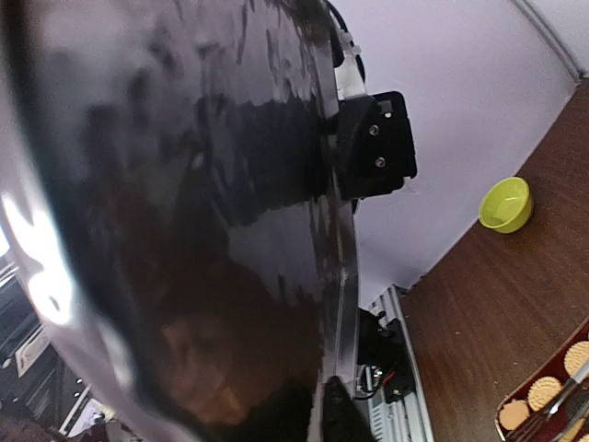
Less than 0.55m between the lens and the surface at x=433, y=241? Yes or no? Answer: No
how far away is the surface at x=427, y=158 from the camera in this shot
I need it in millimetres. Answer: The surface at x=427, y=158 lies at roughly 624mm from the camera.
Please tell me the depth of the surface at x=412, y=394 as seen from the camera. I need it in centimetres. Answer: The surface at x=412, y=394 is at a depth of 47.6cm.
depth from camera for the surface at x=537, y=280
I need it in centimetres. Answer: The surface at x=537, y=280 has a depth from the camera of 38.0cm.
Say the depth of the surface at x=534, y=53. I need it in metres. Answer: From where the picture was taken, the surface at x=534, y=53 is about 0.486m away.
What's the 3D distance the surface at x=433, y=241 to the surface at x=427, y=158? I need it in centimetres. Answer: The surface at x=433, y=241 and the surface at x=427, y=158 sit about 20.5cm from each other.
